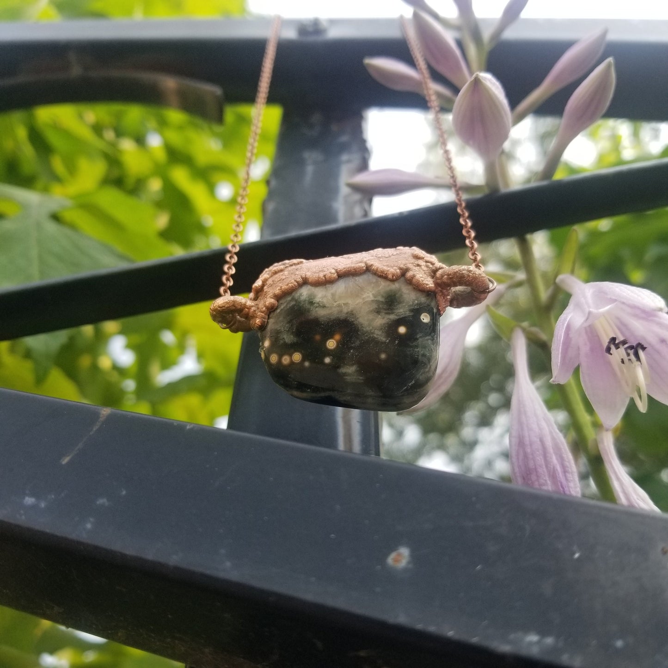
estimated 3D distance, the green plant stem near (x=567, y=387) to the dark green stone near (x=355, y=343):
0.062 m
Distance (the spot at (x=384, y=376), the spot at (x=333, y=61)):
0.129 m
the green plant stem near (x=567, y=387) minus the dark green stone near (x=355, y=343) depth:
0.036 m
depth reading for the necklace:
0.162 m
depth offset the spot at (x=534, y=43) relative to the lavender hosta bloom near (x=536, y=434):
0.063 m
deeper of the spot at (x=384, y=376) and the spot at (x=531, y=76):
the spot at (x=531, y=76)
